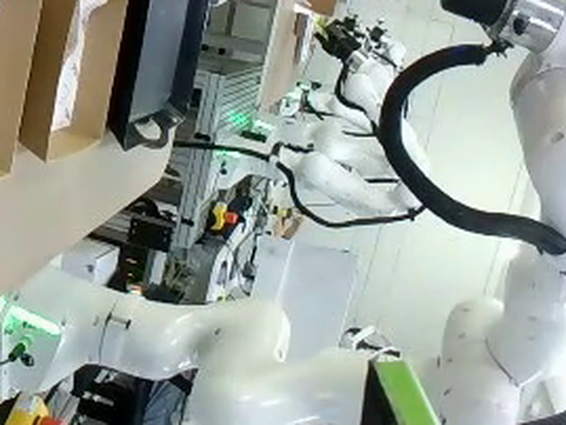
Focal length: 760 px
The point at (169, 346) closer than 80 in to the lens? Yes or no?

Yes.

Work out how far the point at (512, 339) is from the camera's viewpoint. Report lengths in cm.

76.6 cm.

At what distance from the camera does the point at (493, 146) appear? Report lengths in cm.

463.9 cm.

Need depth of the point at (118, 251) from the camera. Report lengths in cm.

277.5 cm.

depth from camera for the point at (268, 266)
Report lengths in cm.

276.2 cm.

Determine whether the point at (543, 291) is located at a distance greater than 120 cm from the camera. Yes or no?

No.

